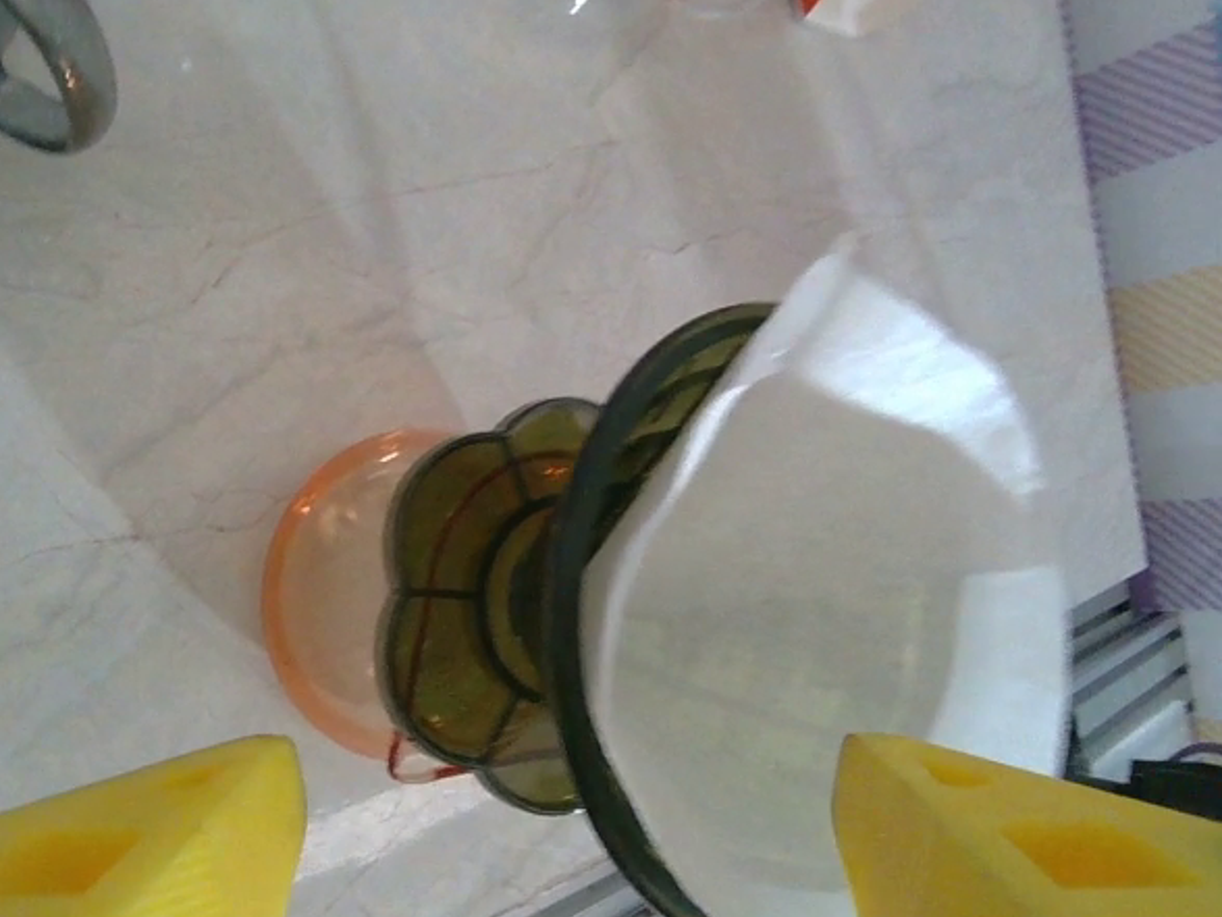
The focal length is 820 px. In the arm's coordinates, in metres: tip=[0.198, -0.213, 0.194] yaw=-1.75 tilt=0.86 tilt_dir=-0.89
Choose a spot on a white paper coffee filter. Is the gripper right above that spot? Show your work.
White paper coffee filter: pixel (830, 568)
Going straight down, the gripper lands at: (194, 672)
Gap right in the picture ≈ 0.079 m
Gap up in the picture ≈ 0.025 m
Picture right, in the arm's axes = (cos(yaw), sin(yaw)) = (cos(-1.75), sin(-1.75)) = (-0.178, -0.984)
Picture up, in the arm's axes = (-sin(yaw), cos(yaw)) = (0.984, -0.178)
Move = gap right × picture right + gap up × picture up = 0.079 × (-0.178, -0.984) + 0.025 × (0.984, -0.178) = (0.011, -0.082) m
Target = tip + move = (0.198, -0.213) + (0.011, -0.082) = (0.209, -0.295) m
Length of the move = √(0.011² + (-0.082)²) = 0.083 m
Lined up (within 0.02 m)? 0.083 ≥ 0.02, so no
